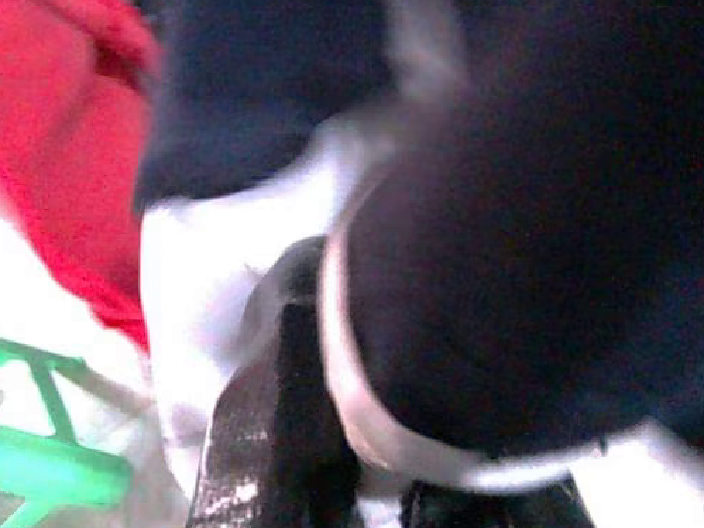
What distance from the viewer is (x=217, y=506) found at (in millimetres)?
55

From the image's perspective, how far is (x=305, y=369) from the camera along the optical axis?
2.45 inches

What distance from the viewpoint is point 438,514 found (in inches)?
2.48

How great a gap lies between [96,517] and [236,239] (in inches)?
37.44

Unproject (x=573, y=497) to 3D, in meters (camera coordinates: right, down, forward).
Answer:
(0.023, 0.025, 0.062)

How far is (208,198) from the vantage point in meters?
0.102

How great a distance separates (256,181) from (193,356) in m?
0.033

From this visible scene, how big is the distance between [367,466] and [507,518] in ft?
0.049

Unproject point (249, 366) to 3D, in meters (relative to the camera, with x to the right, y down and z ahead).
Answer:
(-0.012, 0.012, 0.066)

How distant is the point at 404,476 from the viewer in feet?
0.206

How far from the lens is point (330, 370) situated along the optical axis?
61 millimetres

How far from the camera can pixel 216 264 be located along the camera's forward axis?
0.101 metres

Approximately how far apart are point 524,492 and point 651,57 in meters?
0.050

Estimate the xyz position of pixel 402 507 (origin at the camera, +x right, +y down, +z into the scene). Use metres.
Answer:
(0.006, 0.027, 0.064)

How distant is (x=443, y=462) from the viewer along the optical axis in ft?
0.195

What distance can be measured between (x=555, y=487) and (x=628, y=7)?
5.4 centimetres

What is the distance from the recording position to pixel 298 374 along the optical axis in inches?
2.41
